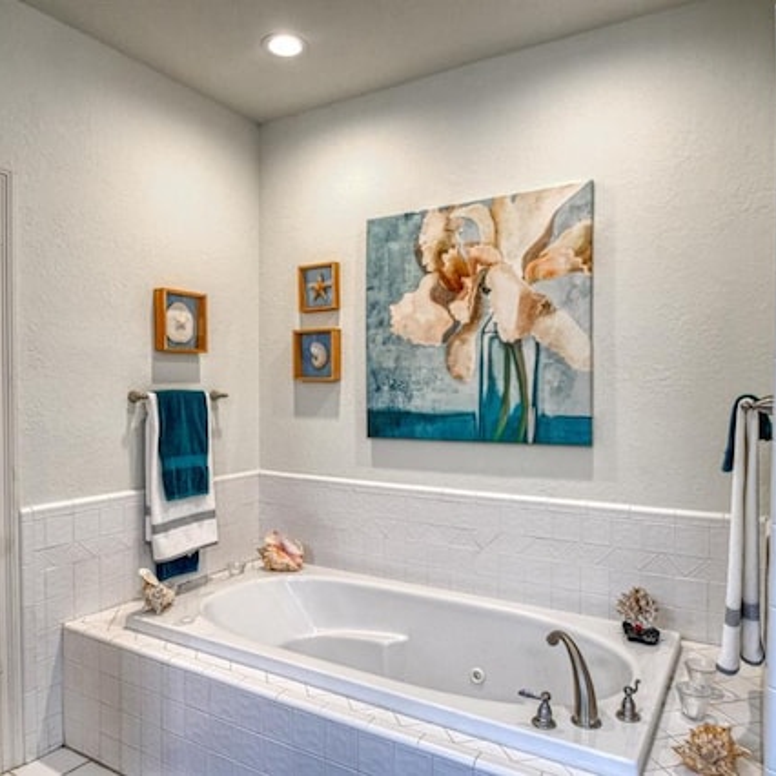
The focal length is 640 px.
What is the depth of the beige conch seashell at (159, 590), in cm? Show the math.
Endpoints: (149, 569), (149, 611)
Physical size ≈ 16.2 cm
Size in the image = 611 − 569 = 42 px
Depth = focal length × physical size ÷ size in the image = 640 × 16.2 ÷ 42 = 246.9 cm
